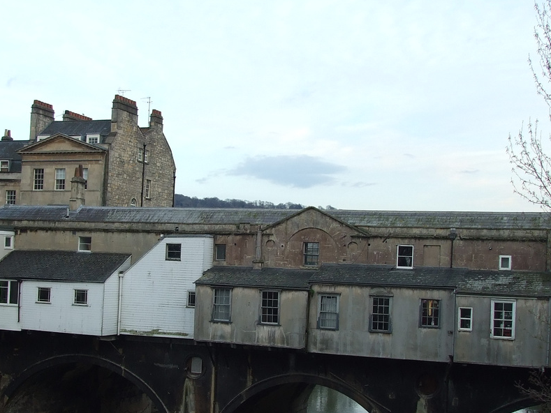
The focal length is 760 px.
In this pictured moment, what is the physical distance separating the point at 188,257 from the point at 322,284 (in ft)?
17.8

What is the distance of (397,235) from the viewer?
25.4 metres

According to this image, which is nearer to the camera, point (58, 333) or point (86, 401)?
point (58, 333)

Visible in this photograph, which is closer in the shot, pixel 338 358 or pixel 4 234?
pixel 338 358

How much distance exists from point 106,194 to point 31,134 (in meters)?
8.22

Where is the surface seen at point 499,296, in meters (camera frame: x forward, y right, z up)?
(22.61, 6.57, -2.68)

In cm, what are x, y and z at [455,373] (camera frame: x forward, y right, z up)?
(2378, 560, -523)

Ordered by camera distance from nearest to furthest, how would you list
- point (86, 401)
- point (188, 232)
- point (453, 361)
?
point (453, 361)
point (188, 232)
point (86, 401)

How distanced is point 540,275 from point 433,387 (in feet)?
15.6

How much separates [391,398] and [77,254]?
13.1 meters

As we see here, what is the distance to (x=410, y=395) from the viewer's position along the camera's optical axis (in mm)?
24219

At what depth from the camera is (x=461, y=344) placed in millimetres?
22797

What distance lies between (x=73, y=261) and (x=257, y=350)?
26.4 feet

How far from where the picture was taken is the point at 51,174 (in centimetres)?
4211

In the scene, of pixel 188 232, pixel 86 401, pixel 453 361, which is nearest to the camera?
pixel 453 361

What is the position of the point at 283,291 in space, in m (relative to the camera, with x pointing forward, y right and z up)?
(24.95, 0.27, -2.83)

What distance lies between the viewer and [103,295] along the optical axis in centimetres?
2716

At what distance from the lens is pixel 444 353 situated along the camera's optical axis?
75.5 feet

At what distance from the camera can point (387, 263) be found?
83.6 ft

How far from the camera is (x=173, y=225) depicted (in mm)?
28440

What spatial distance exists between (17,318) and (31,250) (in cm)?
301

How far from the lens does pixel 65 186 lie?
137ft

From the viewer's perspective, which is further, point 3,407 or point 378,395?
point 3,407
